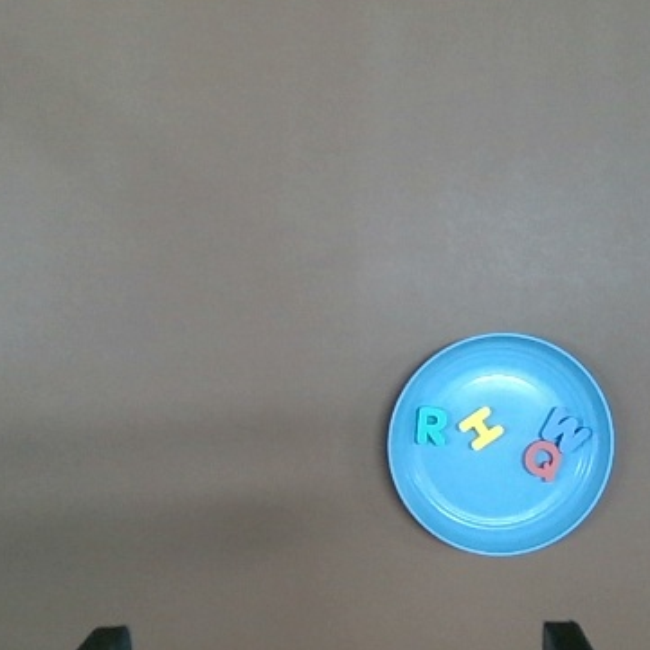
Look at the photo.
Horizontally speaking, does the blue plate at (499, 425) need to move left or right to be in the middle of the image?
left

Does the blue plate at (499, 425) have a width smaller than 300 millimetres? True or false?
True.

